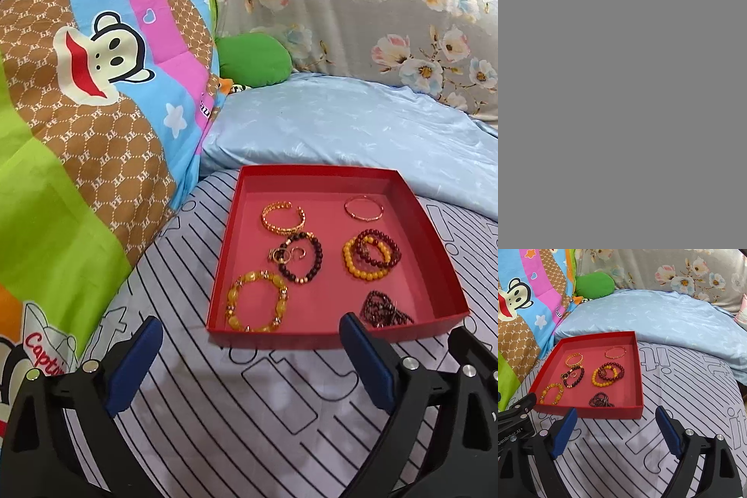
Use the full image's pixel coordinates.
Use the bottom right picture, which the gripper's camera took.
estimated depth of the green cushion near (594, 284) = 734 mm
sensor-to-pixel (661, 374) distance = 273 mm
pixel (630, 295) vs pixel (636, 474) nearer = pixel (636, 474)
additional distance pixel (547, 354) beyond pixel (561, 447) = 310 mm
